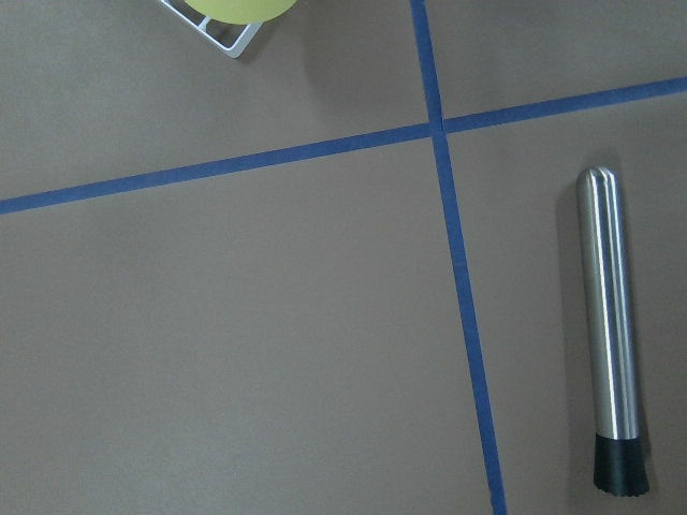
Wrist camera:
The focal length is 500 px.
Input: I'd like the distance from the camera to the surface at [279, 199]. Give it in m.
Output: 0.346 metres
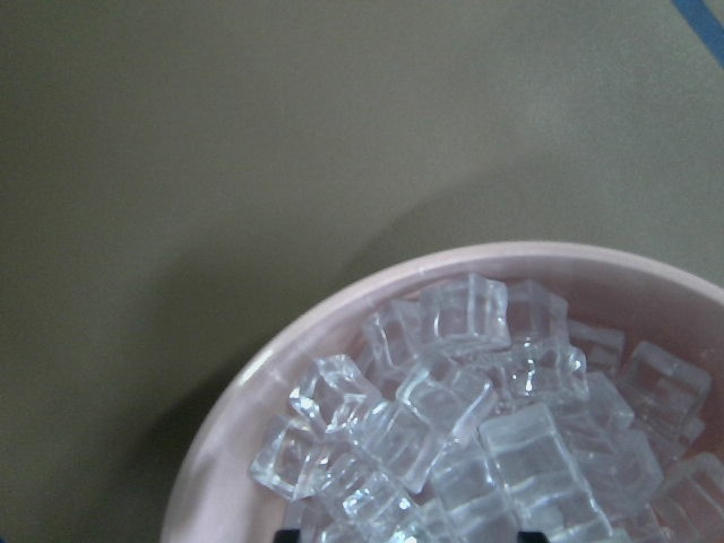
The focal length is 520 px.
Input: I'd like the distance from the camera to the surface at [541, 74]. Give it in m.
Output: 0.223 metres
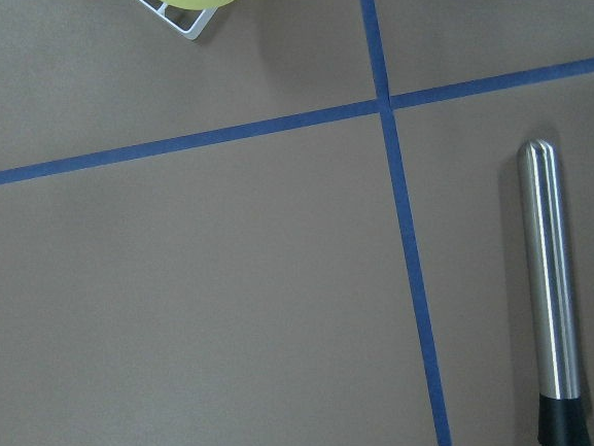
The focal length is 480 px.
Input: I'd like the distance from the camera to the surface at [333, 114]. Give it in m.
Output: 0.344 metres
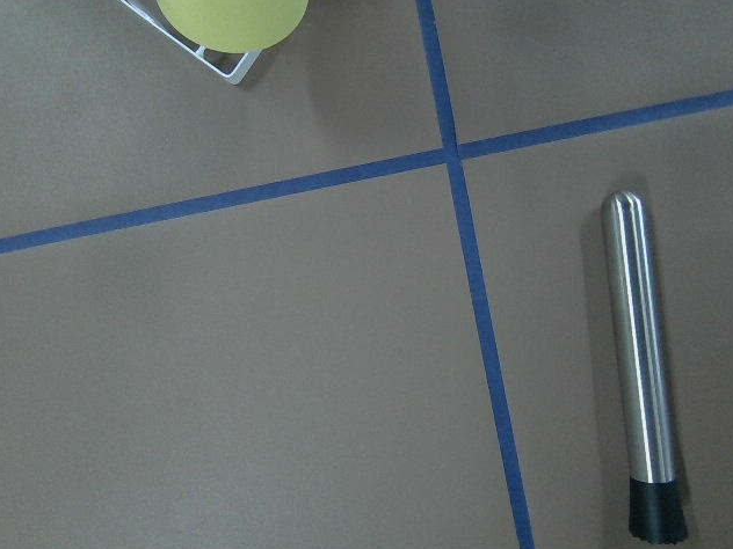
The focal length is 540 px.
Input: I'd like the distance from the camera to the surface at [30, 321]. Give it in m.
Output: 0.362 metres
